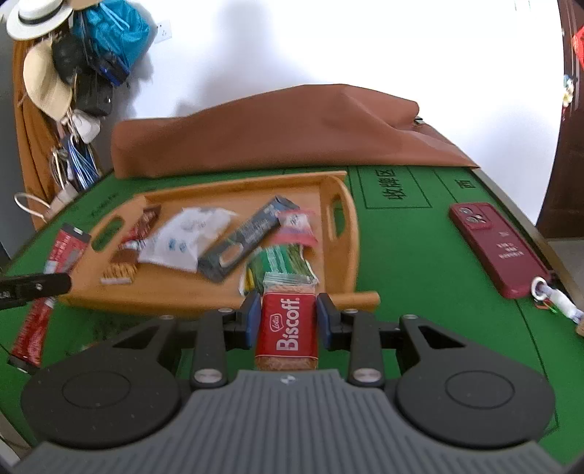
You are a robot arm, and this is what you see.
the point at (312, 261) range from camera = 278 mm
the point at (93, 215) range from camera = 493 mm
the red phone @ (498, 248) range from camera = 246 mm
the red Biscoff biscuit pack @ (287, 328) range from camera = 124 mm
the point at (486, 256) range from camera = 241 mm
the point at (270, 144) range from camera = 532 mm
